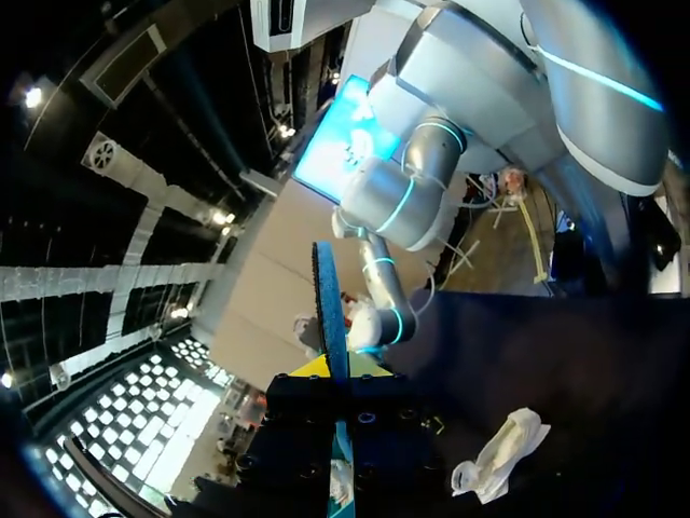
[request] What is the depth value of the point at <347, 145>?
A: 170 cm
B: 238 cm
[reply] A
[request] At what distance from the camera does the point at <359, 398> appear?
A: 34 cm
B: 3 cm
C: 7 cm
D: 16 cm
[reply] C
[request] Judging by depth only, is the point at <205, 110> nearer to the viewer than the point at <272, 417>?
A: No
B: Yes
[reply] A
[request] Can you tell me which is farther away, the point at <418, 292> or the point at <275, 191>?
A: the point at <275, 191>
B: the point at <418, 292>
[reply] A
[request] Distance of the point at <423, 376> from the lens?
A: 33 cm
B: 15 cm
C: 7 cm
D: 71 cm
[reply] D
